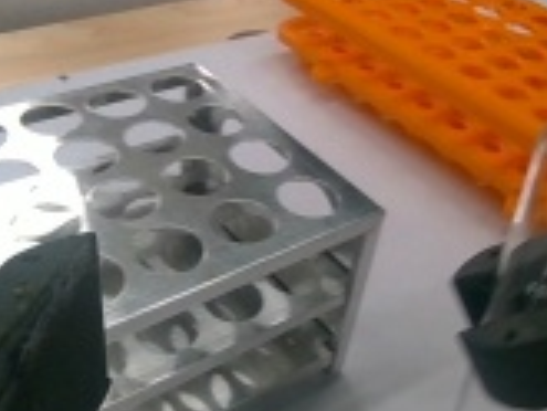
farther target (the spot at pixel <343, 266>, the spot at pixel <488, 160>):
the spot at pixel <488, 160>
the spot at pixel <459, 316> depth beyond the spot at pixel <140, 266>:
10.5 cm
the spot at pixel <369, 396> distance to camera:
24.9 cm
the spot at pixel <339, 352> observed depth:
24.7 cm
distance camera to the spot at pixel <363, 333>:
27.3 cm
